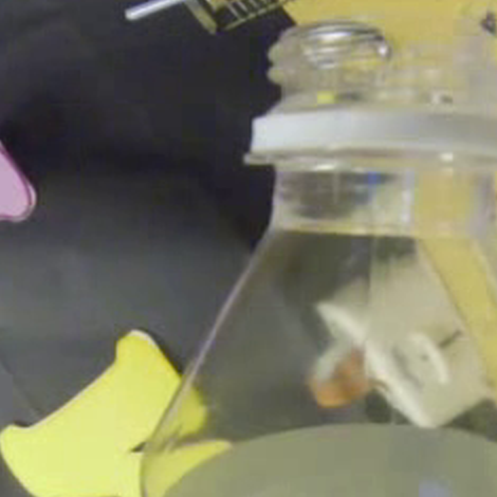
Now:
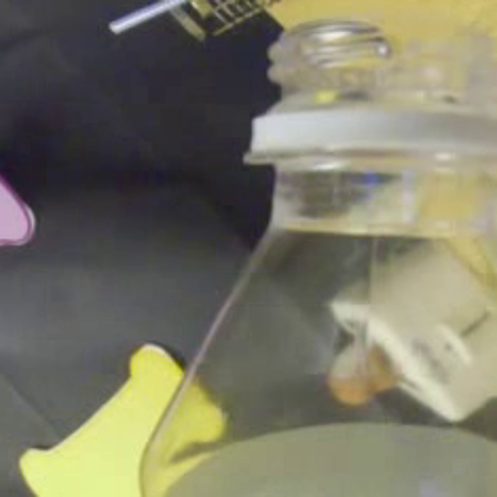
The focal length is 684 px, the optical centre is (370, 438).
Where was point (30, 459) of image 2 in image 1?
[9, 435]
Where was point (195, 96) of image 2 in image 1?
[206, 85]
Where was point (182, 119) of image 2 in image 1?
[190, 108]
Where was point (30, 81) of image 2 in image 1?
[47, 60]
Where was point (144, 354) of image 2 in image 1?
[131, 339]
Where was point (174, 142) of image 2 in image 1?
[179, 130]
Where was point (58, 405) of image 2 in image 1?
[41, 382]
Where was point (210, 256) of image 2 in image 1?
[204, 247]
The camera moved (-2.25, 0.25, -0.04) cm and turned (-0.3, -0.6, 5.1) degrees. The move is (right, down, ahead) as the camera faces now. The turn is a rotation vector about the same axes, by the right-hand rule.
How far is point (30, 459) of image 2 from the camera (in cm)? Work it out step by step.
Same point in image 1: (9, 435)
Lens distortion: too large to triangulate
Depth ≈ 79.0 cm
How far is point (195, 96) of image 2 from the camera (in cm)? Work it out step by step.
Same point in image 1: (206, 85)
Lens distortion: too large to triangulate
Depth ≈ 68.1 cm
